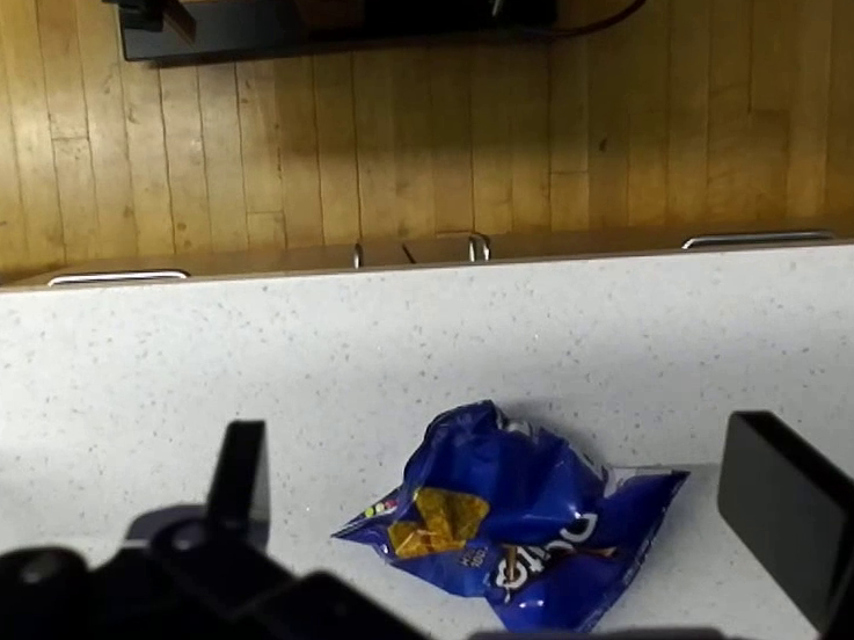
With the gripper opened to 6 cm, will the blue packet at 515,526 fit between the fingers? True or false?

False

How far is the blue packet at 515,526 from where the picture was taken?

43.3 cm

